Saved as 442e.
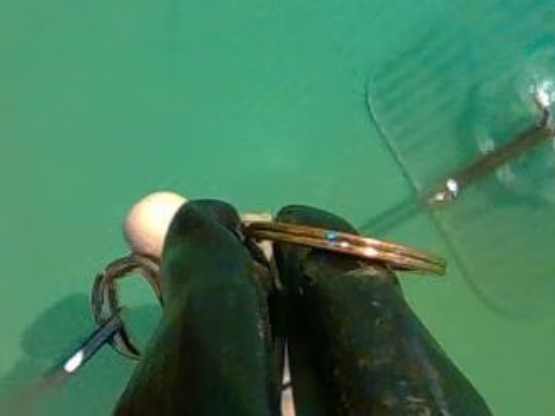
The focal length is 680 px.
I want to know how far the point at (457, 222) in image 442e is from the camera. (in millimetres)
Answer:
144 millimeters
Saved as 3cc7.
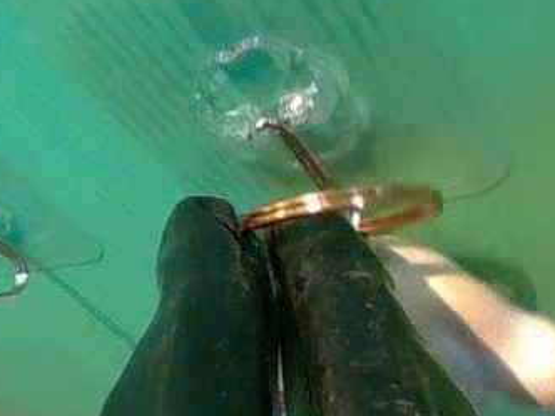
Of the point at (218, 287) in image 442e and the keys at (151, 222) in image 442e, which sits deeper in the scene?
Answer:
the keys at (151, 222) in image 442e
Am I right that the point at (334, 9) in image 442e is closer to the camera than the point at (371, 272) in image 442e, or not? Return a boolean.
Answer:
false
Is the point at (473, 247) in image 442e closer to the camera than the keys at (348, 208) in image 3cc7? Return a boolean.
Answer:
false
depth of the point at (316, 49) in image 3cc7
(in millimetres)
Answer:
102 millimeters
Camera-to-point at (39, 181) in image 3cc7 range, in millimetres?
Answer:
149 millimeters
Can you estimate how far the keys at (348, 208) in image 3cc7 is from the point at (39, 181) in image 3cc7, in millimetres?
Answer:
76 millimeters
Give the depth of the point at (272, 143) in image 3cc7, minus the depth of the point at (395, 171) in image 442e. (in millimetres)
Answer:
-31 millimeters
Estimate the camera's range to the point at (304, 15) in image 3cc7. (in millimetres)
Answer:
98 millimeters
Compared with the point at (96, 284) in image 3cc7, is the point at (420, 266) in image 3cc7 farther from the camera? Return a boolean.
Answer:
false
